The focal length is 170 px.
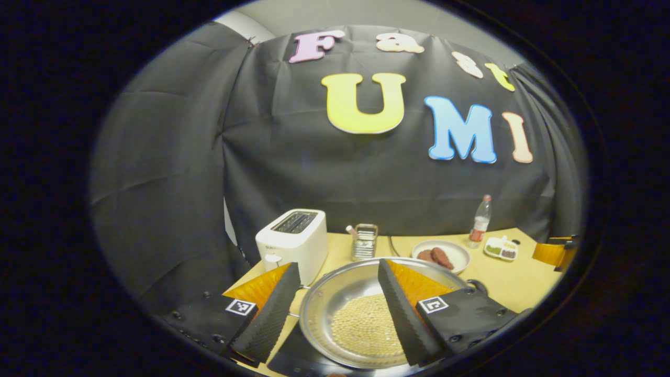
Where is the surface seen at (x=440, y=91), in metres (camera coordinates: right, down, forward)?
(0.472, -0.506, 0.504)

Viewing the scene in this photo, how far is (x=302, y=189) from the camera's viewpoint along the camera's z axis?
69.0 cm

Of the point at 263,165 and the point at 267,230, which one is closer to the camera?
the point at 267,230

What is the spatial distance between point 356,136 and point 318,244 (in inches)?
18.01

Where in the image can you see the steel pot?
[333, 293]

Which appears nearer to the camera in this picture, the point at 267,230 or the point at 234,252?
the point at 267,230

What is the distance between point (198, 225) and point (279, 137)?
56.0cm

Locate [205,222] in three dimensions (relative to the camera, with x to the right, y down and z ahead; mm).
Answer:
(-570, 153, 559)

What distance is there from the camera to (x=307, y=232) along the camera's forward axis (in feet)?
1.327

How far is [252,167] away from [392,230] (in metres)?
0.704

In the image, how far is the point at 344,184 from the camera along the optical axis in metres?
0.659

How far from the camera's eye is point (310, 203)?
2.297 ft

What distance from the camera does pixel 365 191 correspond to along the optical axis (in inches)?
25.74

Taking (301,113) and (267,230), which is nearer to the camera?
(267,230)

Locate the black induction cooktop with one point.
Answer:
[291,357]

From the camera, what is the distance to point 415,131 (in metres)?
0.571

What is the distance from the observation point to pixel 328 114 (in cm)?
60.7

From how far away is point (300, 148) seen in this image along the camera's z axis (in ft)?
2.135

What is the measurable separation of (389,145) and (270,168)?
19.99 inches
